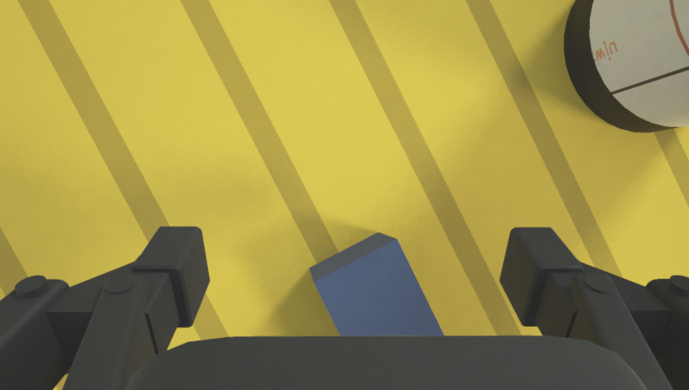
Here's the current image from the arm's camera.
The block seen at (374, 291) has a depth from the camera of 5 inches.
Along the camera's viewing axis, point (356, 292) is 5 inches out.
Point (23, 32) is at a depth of 6 inches.
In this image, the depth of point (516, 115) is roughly 7 inches.
